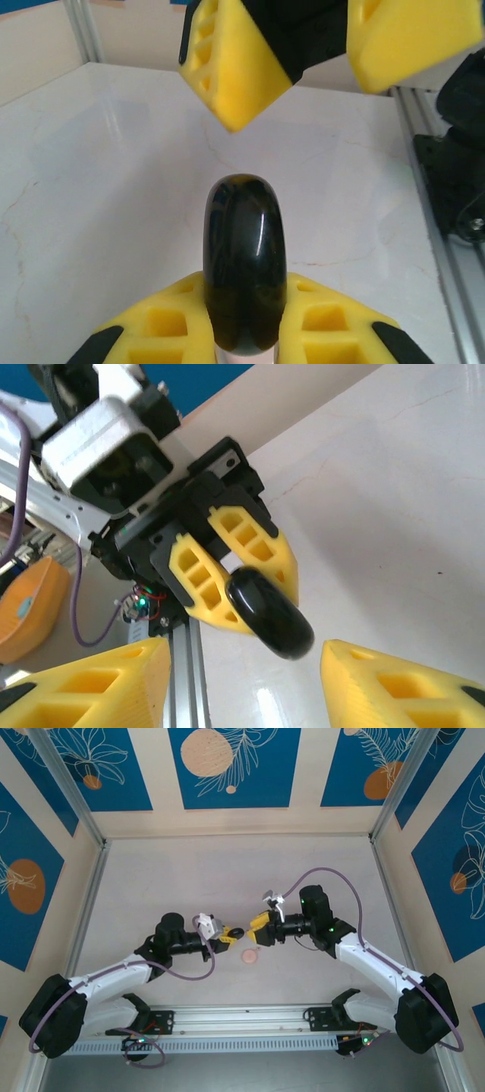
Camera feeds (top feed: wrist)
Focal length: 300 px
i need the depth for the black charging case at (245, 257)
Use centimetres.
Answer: Somewhere near 6.4 centimetres.
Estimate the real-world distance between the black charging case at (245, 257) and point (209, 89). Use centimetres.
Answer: Around 6.8 centimetres.
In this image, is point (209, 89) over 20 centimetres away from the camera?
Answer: Nope
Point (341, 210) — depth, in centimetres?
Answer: It's roughly 35.2 centimetres from the lens.
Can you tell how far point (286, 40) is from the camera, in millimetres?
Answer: 155 millimetres or so.
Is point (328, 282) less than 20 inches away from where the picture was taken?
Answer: Yep
